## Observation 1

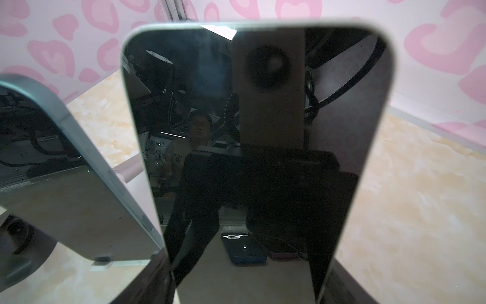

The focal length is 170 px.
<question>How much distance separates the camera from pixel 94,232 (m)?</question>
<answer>Approx. 0.120 meters.</answer>
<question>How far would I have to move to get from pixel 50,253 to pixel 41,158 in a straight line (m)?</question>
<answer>Approx. 0.173 meters.</answer>
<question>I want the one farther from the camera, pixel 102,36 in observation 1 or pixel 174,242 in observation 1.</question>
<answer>Pixel 102,36 in observation 1.</answer>
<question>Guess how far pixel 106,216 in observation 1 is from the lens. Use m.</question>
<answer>Approx. 0.108 meters.</answer>
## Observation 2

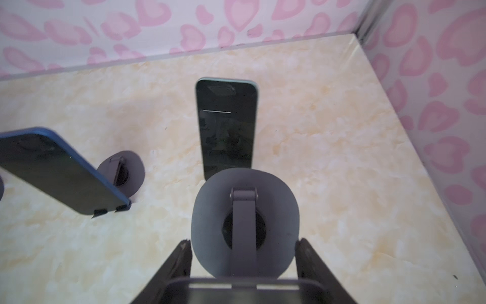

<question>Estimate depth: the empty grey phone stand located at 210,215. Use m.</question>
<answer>Approx. 0.127 meters.</answer>
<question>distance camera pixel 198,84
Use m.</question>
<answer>Approx. 0.183 meters.</answer>
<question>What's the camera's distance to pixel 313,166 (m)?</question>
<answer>Approx. 0.292 meters.</answer>
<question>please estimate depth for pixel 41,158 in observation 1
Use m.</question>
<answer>Approx. 0.075 meters.</answer>
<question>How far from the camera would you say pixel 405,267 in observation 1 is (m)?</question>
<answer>Approx. 0.154 meters.</answer>
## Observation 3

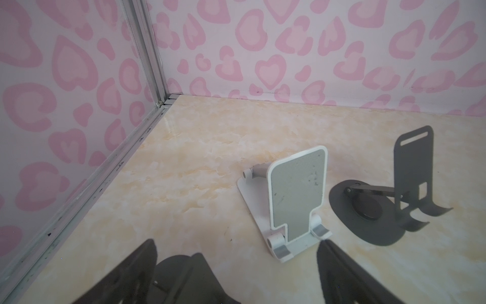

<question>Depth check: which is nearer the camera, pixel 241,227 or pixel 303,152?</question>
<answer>Pixel 303,152.</answer>
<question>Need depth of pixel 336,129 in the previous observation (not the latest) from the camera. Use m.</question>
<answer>Approx. 0.315 meters.</answer>
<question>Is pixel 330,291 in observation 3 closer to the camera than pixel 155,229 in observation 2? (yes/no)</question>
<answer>Yes.</answer>
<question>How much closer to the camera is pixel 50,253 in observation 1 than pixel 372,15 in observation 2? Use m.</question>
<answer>0.199 meters.</answer>
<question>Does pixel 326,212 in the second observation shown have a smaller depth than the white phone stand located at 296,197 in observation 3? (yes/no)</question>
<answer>No.</answer>
